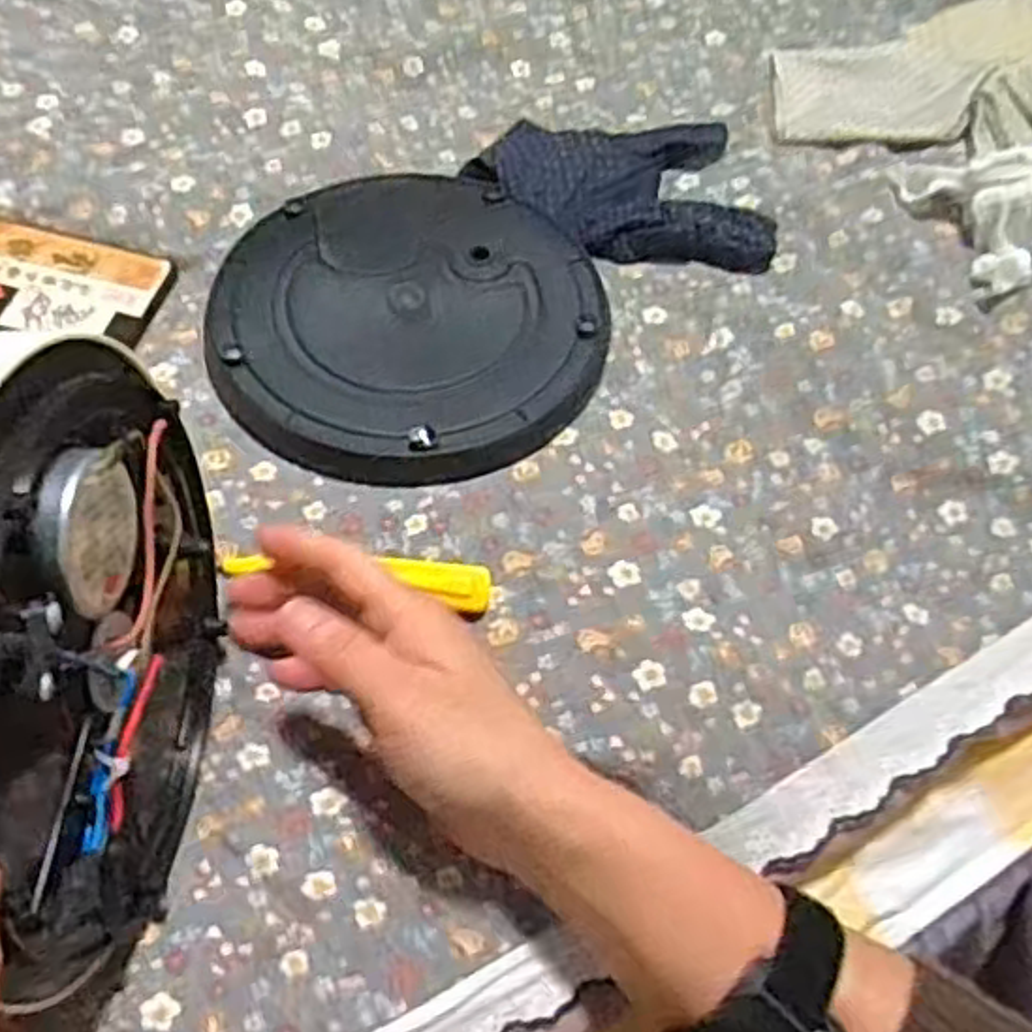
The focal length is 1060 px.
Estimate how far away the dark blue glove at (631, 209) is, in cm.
57.3
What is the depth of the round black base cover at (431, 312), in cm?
51.6
